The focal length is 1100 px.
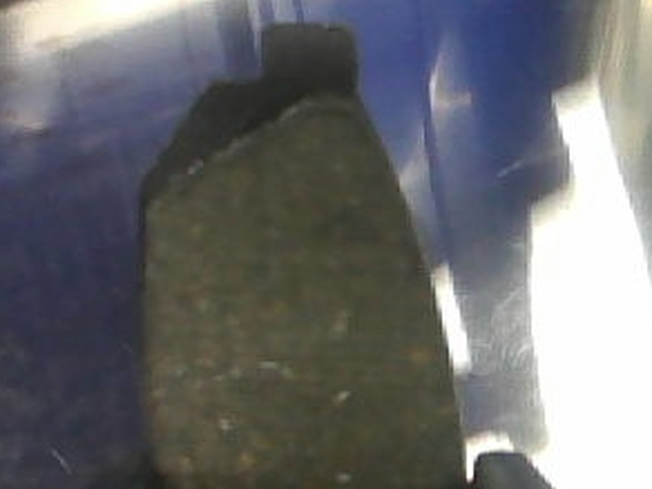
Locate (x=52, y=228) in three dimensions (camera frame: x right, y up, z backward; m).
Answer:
(-0.121, 0.007, -0.490)

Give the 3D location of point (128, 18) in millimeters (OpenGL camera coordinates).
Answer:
(-110, 125, -616)

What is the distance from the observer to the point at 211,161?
116 millimetres

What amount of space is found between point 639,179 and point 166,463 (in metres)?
0.45

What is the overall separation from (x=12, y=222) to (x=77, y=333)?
0.08 metres

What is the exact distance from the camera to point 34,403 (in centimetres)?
41.6

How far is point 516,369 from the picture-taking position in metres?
0.43

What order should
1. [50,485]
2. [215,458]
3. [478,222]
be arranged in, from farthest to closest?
[478,222]
[50,485]
[215,458]

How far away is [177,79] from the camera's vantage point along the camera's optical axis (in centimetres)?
57.6

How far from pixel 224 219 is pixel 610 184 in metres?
0.43

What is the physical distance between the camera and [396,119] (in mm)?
554

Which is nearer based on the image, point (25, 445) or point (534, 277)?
point (25, 445)

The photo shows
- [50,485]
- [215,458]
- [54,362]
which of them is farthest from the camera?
[54,362]

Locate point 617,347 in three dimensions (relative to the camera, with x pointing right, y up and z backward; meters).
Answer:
(0.116, -0.041, -0.442)

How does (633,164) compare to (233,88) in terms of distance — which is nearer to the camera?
(233,88)

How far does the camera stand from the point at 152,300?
113 mm

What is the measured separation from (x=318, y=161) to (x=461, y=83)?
18.77 inches

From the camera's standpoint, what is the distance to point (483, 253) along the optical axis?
0.48 meters

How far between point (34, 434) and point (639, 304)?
0.814 ft

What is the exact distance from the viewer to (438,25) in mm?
623

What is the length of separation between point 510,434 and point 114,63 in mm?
301

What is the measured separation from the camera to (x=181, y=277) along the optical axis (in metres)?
0.11

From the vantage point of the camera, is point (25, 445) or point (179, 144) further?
point (25, 445)
